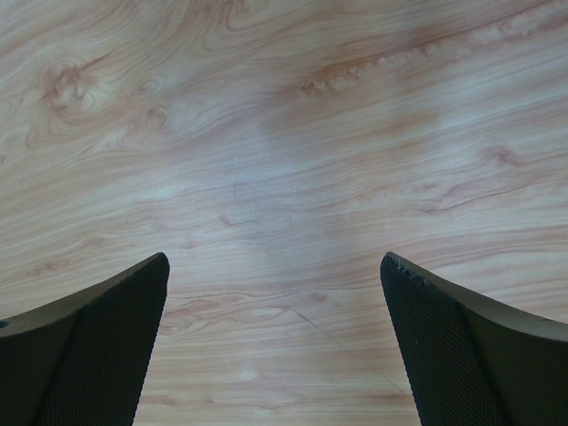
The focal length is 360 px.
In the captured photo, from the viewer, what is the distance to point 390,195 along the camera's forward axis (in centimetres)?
20.0

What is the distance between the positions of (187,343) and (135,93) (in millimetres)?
208

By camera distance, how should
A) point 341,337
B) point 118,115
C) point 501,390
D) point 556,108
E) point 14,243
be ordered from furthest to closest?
1. point 14,243
2. point 341,337
3. point 118,115
4. point 556,108
5. point 501,390

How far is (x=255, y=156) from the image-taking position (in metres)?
0.205

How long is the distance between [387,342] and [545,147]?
16.0cm

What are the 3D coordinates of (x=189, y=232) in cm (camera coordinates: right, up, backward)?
(-6.5, -1.4, -24.3)

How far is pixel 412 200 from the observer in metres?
0.199

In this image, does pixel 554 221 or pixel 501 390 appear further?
pixel 554 221

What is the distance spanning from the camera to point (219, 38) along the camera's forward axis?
0.177 meters

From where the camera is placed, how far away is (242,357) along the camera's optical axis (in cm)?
29.8

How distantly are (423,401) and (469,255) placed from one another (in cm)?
12.5

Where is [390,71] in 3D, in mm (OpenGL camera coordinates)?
(51, 68, -169)

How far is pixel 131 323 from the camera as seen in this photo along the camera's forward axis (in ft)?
0.356

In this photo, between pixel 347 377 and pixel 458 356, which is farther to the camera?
pixel 347 377

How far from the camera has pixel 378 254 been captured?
0.222 meters

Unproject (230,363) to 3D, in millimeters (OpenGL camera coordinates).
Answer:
(-46, -130, -305)

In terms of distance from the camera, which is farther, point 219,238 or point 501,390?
point 219,238

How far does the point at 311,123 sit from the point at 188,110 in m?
0.070

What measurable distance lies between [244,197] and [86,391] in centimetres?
14.8

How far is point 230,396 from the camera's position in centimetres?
33.0

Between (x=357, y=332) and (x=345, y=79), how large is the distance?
0.175 m

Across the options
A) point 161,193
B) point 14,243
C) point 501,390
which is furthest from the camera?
point 14,243

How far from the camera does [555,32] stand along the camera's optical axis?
15.0 centimetres
